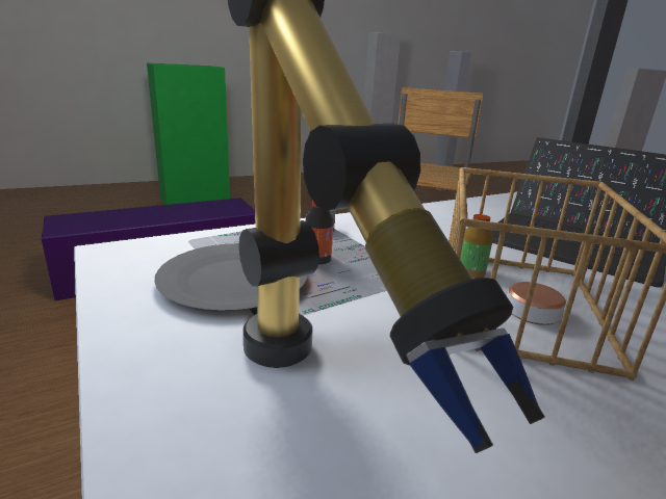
Operator: What distance separates point x=265, y=432 from the camera?
a. 0.457 meters b. 0.266 meters
Robot: a.
Operator: Please tell me the depth of point x=570, y=138 as seen from the camera.
a. 3.246 meters b. 0.481 meters c. 1.718 meters d. 0.909 meters
Robot: c.
Operator: How much depth separates the can at x=541, y=304 from the bottle at x=477, y=248?
a. 0.227 meters b. 0.397 meters c. 0.129 meters d. 0.697 meters
Robot: c.
Operator: Guess how far the laptop at x=591, y=164 is from the lens.
a. 0.574 meters b. 1.099 meters c. 2.105 meters
Robot: b.
Operator: Give an estimate of the distance between the can at x=541, y=304 and the laptop at x=591, y=164.
a. 0.614 meters b. 1.334 meters c. 0.905 meters
Robot: a.
Operator: Give me the range from the camera to point x=641, y=267.
a. 3.339 meters b. 1.713 meters c. 0.878 meters d. 6.510 meters
Robot: c.
Operator: Say whether point x=27, y=262 sits closer to the lens than point x=494, y=206 does.
a. No b. Yes
Robot: a.
Operator: What is the direct line distance between point x=584, y=173 and the bottle at x=477, y=248?
a. 0.513 meters b. 0.818 meters c. 0.321 meters d. 0.201 meters
Robot: a.
